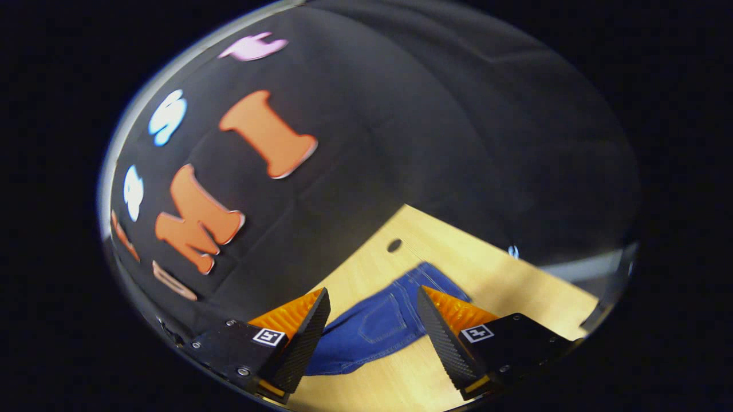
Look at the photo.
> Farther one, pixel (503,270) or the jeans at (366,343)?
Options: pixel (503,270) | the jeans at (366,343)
the jeans at (366,343)
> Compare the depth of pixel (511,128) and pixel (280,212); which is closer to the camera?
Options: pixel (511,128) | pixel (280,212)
pixel (511,128)
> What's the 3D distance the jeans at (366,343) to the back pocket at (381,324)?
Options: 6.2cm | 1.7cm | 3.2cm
6.2cm
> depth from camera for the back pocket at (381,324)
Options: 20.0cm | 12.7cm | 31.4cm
31.4cm
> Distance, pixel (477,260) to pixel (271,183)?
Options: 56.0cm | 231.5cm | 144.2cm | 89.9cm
56.0cm
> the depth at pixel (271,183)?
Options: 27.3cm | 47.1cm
47.1cm
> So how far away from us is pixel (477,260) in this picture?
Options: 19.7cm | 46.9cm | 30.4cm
30.4cm
